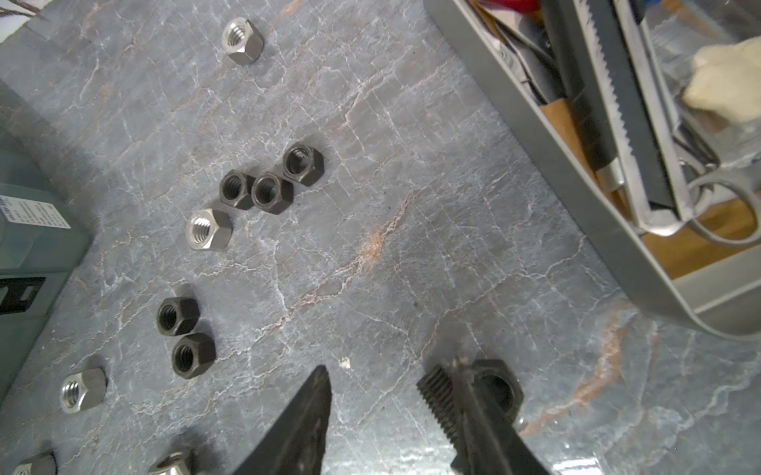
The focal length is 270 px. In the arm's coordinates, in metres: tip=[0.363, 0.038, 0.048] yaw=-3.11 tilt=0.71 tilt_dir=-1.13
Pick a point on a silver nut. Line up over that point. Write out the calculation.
Silver nut: at (210, 226)
Spot straight below the gripper: (413, 351)
Error right in the picture ≈ -0.122 m
Error up in the picture ≈ 0.063 m
Picture right, in the arm's axes = (cos(yaw), sin(yaw)) = (cos(-3.11), sin(-3.11)) = (-1.000, -0.032)
Picture up, in the arm's axes = (-sin(yaw), cos(yaw)) = (0.032, -1.000)
Move = error right · picture right + error up · picture up = -0.122 · (-1.000, -0.032) + 0.063 · (0.032, -1.000) = (0.124, -0.059) m
Goal = tip + move = (0.363, 0.038) + (0.124, -0.059) = (0.487, -0.021) m
Distance to move = √(0.124² + (-0.059)²) = 0.137 m
Lined up before moving (within 0.02 m)? 0.137 ≥ 0.02, so no
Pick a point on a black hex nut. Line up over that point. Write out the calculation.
Black hex nut: at (178, 314)
Spot straight below the gripper: (413, 351)
Error right in the picture ≈ -0.142 m
Error up in the picture ≈ 0.013 m
Picture right, in the arm's axes = (cos(yaw), sin(yaw)) = (cos(-3.11), sin(-3.11)) = (-1.000, -0.032)
Picture up, in the arm's axes = (-sin(yaw), cos(yaw)) = (0.032, -1.000)
Move = error right · picture right + error up · picture up = -0.142 · (-1.000, -0.032) + 0.013 · (0.032, -1.000) = (0.142, -0.008) m
Goal = tip + move = (0.363, 0.038) + (0.142, -0.008) = (0.505, 0.030) m
Distance to move = √(0.142² + (-0.008)²) = 0.142 m
Lined up before moving (within 0.02 m)? 0.142 ≥ 0.02, so no
